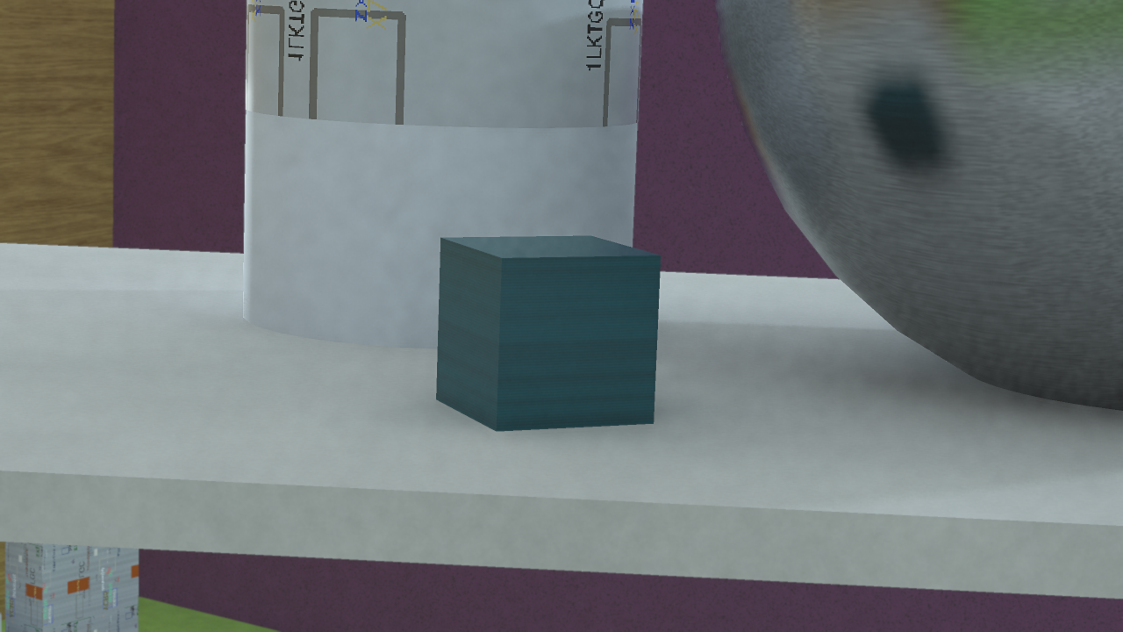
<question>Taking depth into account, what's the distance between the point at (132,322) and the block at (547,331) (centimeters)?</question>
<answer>about 11.9 cm</answer>
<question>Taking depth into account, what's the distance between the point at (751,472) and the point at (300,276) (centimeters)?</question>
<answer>about 12.8 cm</answer>
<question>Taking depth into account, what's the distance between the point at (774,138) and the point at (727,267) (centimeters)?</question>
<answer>about 343.1 cm</answer>
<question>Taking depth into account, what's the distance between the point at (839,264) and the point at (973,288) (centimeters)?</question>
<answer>about 3.6 cm</answer>
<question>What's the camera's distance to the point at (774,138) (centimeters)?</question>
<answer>about 36.5 cm</answer>
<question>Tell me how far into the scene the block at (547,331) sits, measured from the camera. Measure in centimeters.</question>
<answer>about 32.5 cm</answer>
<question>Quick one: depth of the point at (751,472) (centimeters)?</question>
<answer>about 30.3 cm</answer>
